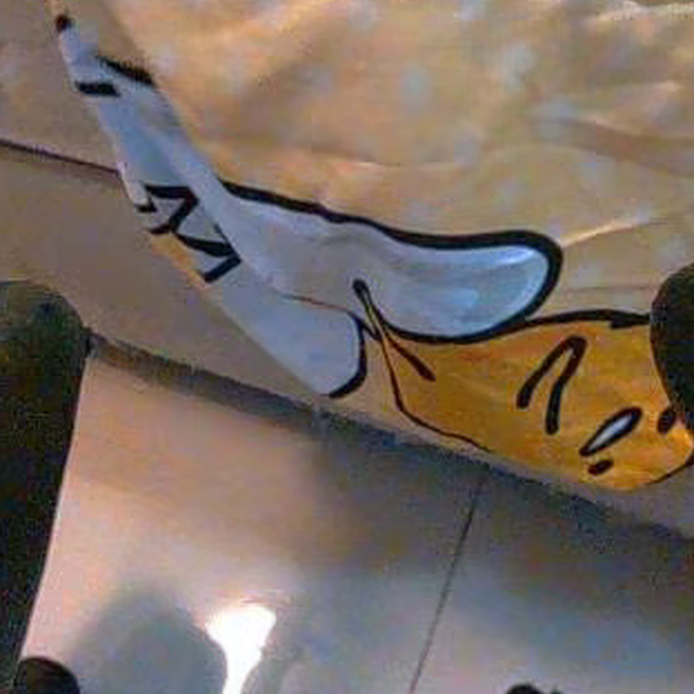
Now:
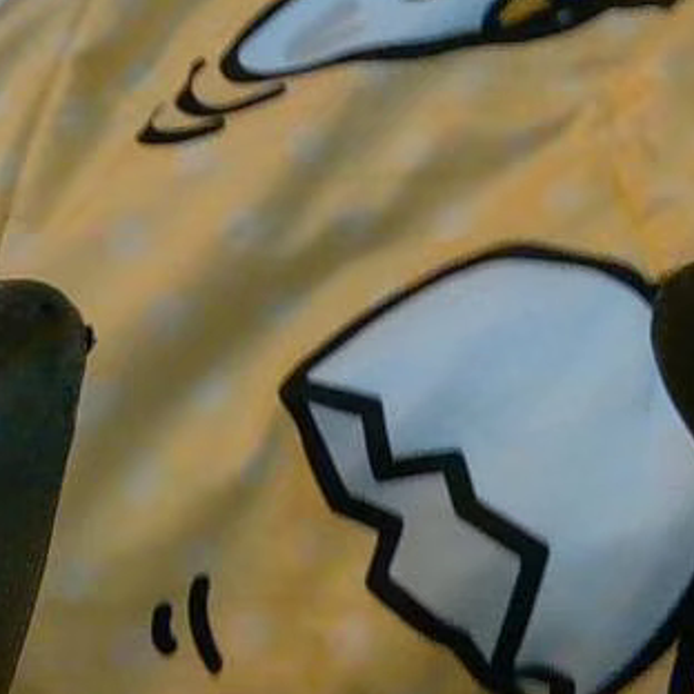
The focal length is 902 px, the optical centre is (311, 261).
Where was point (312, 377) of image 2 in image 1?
out of view
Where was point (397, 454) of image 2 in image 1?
out of view
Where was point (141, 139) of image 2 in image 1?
out of view
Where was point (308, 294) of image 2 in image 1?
out of view
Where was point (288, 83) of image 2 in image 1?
out of view
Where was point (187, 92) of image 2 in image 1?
out of view
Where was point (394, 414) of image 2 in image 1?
out of view
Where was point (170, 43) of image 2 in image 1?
out of view
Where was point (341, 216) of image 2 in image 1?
out of view
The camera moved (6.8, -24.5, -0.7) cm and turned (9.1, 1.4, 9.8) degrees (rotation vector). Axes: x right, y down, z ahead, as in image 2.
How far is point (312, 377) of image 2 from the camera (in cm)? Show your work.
In image 1: out of view, so can't triangulate
Estimated depth ≈ 22.6 cm
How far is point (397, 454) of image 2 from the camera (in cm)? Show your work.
In image 1: out of view, so can't triangulate
Estimated depth ≈ 21.5 cm
